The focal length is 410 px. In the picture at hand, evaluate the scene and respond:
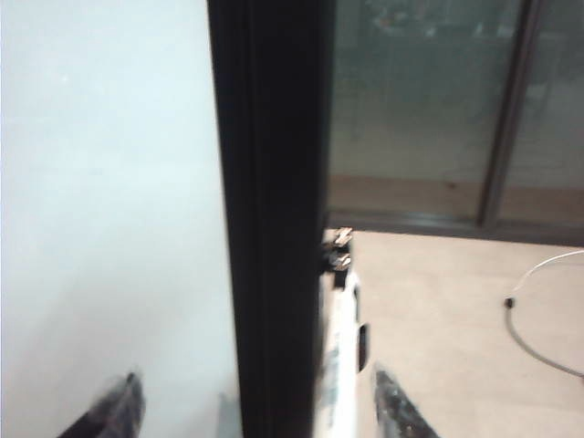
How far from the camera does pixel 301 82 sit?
0.366 ft

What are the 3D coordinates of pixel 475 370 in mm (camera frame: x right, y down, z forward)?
(527, 452, 1231)

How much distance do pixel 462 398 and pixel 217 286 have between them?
3.894 feet

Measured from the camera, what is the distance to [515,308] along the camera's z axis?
149.9cm

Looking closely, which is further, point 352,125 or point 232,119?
point 352,125

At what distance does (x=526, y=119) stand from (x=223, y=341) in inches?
69.81

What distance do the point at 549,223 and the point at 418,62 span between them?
3.017 ft

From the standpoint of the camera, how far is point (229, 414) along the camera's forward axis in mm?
200

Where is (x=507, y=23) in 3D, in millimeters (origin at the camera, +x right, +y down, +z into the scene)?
(752, -695, 1488)

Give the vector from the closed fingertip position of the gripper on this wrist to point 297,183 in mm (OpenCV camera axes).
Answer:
(9, -47, 29)

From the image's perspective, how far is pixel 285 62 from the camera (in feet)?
0.359

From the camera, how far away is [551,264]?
1.777 metres

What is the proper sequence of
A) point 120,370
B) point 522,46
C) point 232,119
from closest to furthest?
point 232,119 < point 120,370 < point 522,46

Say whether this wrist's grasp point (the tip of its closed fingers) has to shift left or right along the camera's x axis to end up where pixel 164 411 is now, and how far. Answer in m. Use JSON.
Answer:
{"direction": "left", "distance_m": 0.056}

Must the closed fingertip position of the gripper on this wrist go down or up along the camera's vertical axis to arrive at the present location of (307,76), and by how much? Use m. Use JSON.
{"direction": "up", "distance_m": 0.075}

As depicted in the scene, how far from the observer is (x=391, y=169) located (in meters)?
1.817

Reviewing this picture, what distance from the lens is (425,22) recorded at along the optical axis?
4.991ft

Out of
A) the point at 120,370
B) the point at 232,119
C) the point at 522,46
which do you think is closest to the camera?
the point at 232,119

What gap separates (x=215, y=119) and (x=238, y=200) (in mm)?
27

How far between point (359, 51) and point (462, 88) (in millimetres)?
423

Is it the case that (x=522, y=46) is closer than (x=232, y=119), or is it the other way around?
(x=232, y=119)

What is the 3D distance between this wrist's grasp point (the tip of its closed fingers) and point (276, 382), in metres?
0.076

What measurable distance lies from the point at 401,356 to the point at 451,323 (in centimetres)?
25.8

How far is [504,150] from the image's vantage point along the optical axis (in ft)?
5.490

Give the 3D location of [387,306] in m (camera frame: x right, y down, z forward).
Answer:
(0.322, 0.316, 1.484)

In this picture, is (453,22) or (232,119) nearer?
(232,119)

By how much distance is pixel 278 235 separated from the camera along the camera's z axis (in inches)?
5.30
